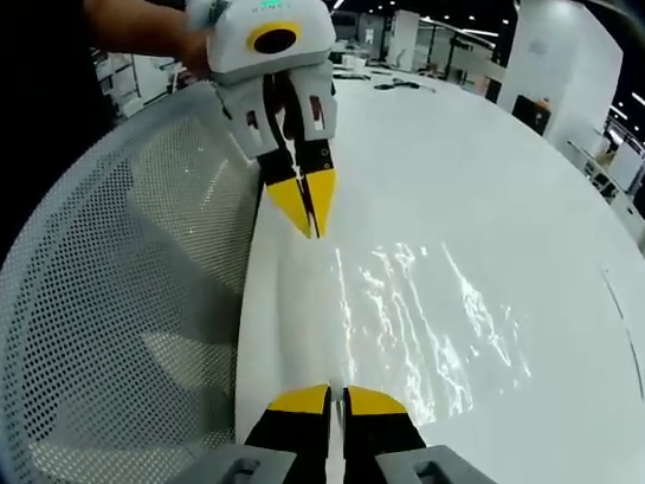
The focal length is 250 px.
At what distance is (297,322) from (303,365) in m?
0.04

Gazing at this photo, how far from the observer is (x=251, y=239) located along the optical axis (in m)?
0.26

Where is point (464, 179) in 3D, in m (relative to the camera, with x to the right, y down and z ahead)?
(0.235, -0.111, 0.362)

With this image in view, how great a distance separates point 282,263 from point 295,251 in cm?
1.8

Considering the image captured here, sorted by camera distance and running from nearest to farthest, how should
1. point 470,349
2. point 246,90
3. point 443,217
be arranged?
1. point 246,90
2. point 470,349
3. point 443,217

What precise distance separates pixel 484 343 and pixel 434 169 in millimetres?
290

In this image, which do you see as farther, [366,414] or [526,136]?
[526,136]

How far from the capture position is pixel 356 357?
170 millimetres

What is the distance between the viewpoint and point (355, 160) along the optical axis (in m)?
0.36

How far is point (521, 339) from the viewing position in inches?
6.87

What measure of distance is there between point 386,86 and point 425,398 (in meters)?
0.95

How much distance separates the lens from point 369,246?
24.6 centimetres

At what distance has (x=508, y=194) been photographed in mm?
351

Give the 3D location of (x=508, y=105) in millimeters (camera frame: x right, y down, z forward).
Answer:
(1953, -1554, 1841)

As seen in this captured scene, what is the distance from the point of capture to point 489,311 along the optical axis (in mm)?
197

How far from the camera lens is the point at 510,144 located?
0.56 meters

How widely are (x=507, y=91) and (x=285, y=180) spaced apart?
3092mm

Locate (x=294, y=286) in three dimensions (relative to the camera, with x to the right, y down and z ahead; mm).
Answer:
(-24, 38, 211)

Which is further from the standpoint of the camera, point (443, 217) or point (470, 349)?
point (443, 217)

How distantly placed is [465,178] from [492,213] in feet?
0.29

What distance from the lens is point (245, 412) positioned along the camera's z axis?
0.449ft

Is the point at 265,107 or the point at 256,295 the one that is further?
the point at 256,295

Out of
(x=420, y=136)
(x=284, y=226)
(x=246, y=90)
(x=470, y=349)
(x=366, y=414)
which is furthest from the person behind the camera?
(x=420, y=136)
